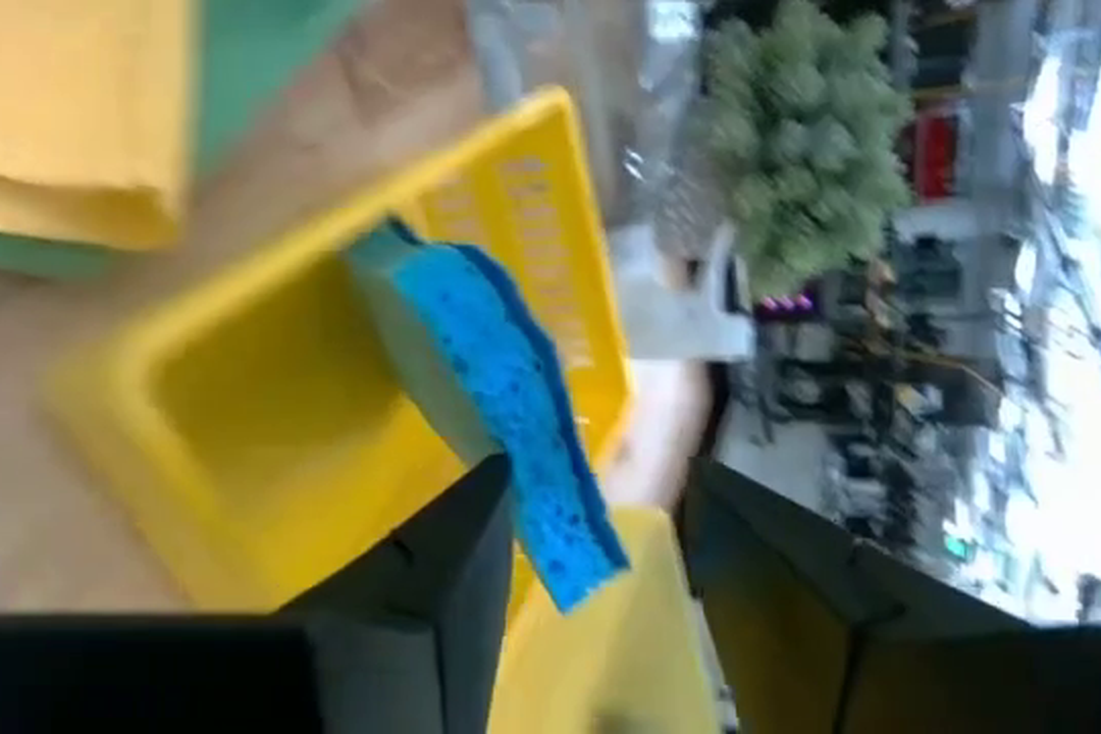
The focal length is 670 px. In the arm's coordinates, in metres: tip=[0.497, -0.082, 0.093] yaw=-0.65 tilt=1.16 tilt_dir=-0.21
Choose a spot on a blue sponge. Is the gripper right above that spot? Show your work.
Blue sponge: pixel (498, 416)
Spot straight below the gripper: (200, 457)
Gap right in the image ≈ 0.003 m
Gap up in the image ≈ 0.010 m
Image right, in the arm's axes = (cos(yaw), sin(yaw)) = (cos(-0.65), sin(-0.65)) = (0.796, -0.605)
Image up, in the arm's axes = (-sin(yaw), cos(yaw)) = (0.605, 0.796)
Move = gap right × image right + gap up × image up = 0.003 × (0.796, -0.605) + 0.010 × (0.605, 0.796) = (0.008, 0.006) m
Target = tip + move = (0.497, -0.082) + (0.008, 0.006) = (0.505, -0.076) m
Distance to move = √(0.008² + 0.006²) = 0.010 m
Lined up (within 0.02 m)? 0.010 < 0.02, so yes
